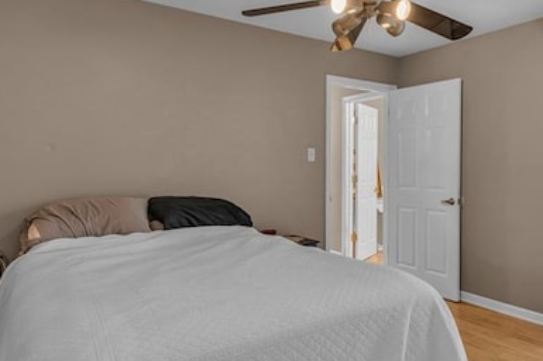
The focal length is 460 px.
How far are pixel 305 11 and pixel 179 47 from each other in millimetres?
1007

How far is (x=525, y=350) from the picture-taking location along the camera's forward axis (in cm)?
301

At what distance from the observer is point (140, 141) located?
3410mm

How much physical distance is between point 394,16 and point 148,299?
5.72 ft

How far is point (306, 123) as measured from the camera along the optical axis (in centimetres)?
420

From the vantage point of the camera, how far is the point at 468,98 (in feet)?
13.2

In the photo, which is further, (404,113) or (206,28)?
(404,113)

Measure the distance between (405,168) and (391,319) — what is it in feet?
10.1

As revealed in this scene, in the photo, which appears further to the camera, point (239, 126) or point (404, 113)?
point (404, 113)

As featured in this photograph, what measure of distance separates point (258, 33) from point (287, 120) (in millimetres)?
790

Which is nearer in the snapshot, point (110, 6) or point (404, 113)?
point (110, 6)

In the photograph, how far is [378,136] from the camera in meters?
6.11

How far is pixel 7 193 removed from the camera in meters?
2.99

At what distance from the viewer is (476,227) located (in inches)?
157

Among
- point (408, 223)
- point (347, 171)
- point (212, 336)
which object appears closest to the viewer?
point (212, 336)

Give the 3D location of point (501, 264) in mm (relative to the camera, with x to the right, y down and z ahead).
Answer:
(1985, 723, 3789)

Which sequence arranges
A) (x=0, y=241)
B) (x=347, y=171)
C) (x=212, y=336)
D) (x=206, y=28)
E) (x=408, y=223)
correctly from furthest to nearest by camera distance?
(x=347, y=171)
(x=408, y=223)
(x=206, y=28)
(x=0, y=241)
(x=212, y=336)

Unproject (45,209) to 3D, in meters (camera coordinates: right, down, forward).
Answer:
(-1.36, 0.17, 2.91)

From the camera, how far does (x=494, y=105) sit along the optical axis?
3.81 metres

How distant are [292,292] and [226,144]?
2.25 m

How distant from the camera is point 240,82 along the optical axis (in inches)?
151

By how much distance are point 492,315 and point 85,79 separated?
3671mm

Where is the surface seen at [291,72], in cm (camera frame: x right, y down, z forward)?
(19, -98, 411)
